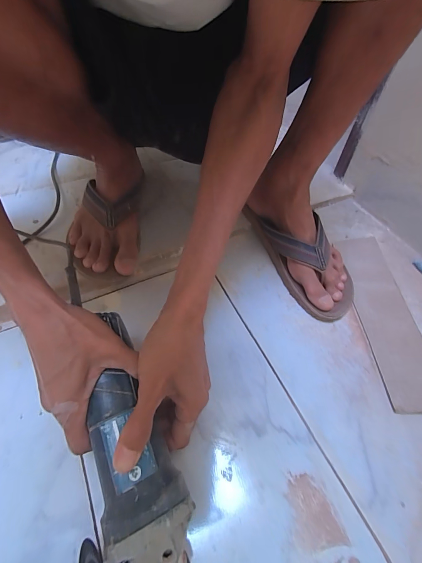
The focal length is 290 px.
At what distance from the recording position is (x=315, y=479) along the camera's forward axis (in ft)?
1.089

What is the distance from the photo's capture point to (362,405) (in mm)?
373

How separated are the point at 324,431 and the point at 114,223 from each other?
1.288ft

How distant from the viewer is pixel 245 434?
14.03 inches

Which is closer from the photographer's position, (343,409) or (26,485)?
(26,485)

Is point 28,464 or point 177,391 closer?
point 177,391

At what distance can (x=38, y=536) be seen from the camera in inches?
11.98

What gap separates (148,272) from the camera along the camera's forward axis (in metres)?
0.487

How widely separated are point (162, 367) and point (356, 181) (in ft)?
1.821

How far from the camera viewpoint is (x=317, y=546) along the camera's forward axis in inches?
11.92

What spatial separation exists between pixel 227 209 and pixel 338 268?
0.252 m

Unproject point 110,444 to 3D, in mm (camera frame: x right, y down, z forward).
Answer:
(-88, 142, 276)

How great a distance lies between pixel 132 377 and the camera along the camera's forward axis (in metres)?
0.304

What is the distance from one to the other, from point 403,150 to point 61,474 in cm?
67.1

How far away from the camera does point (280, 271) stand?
1.591 ft

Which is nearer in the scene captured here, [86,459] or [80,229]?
[86,459]

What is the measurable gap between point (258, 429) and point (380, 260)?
1.121 ft

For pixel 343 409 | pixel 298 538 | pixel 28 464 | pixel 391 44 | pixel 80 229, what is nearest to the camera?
pixel 391 44

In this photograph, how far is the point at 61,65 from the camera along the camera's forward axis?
0.221m

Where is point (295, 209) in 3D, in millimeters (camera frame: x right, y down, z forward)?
(128, -110, 428)

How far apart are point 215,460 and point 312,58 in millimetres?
489

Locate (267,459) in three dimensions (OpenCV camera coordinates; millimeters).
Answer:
(64, 195, 343)

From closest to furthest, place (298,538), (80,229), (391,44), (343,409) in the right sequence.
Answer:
(391,44) < (298,538) < (343,409) < (80,229)
